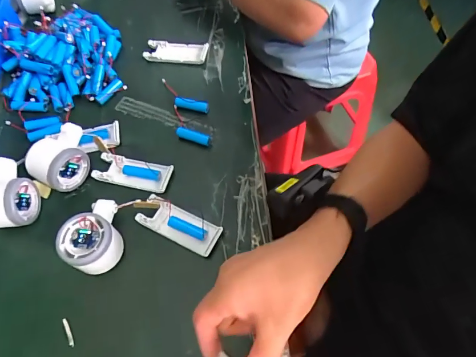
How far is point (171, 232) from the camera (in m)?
0.401
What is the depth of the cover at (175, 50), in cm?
56.1
